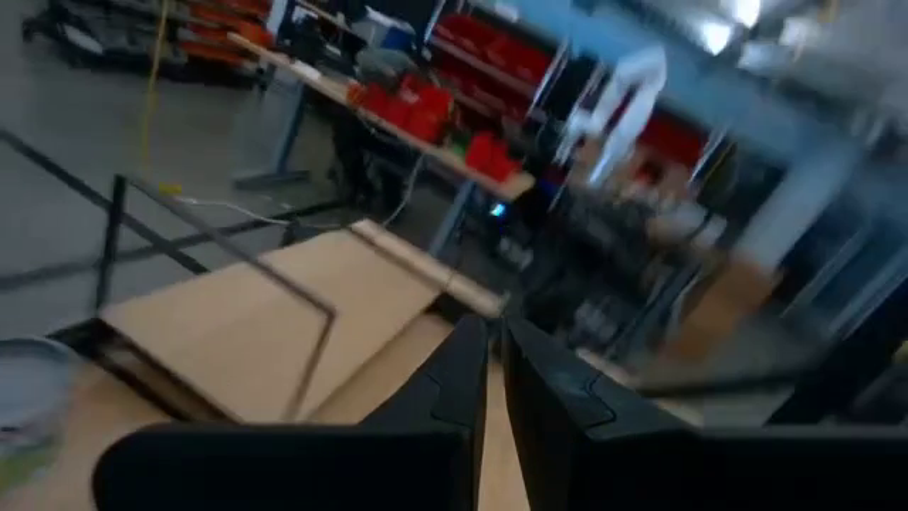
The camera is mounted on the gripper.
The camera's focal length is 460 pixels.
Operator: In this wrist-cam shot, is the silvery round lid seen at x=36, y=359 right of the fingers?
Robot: No
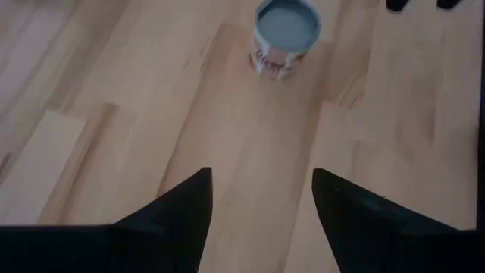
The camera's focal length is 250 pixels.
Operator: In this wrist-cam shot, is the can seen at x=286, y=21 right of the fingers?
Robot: Yes
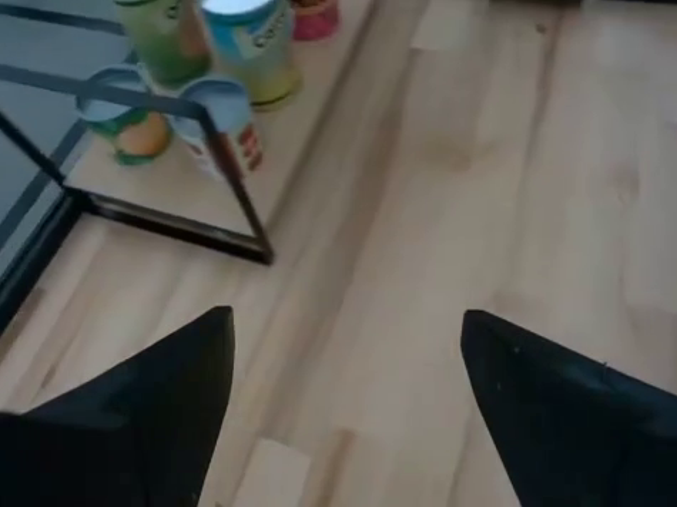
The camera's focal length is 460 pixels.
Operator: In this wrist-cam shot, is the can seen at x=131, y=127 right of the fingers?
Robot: No
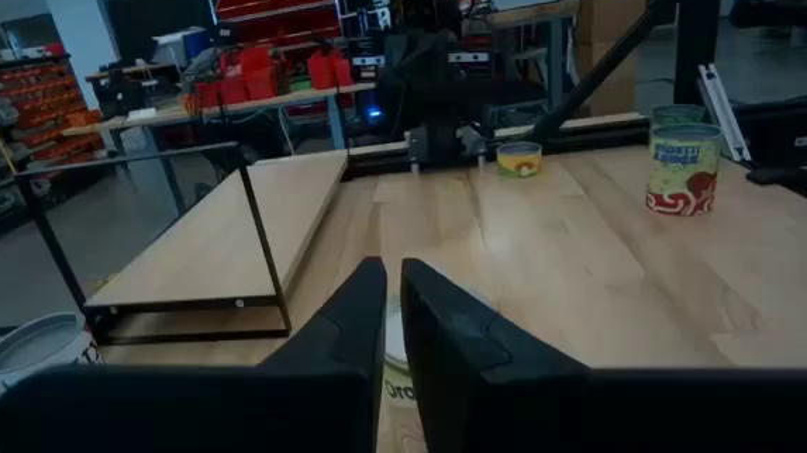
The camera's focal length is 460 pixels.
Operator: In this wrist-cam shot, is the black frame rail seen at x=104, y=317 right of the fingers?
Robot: No
